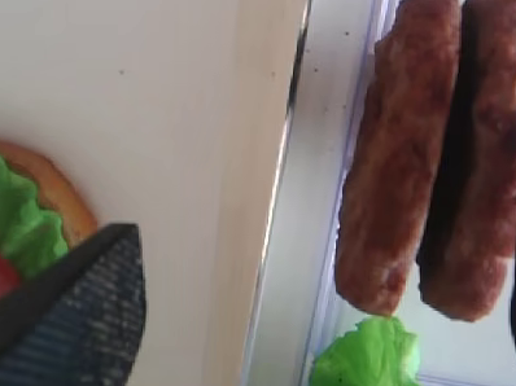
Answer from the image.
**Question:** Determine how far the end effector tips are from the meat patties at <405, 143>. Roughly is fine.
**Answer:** 3 cm

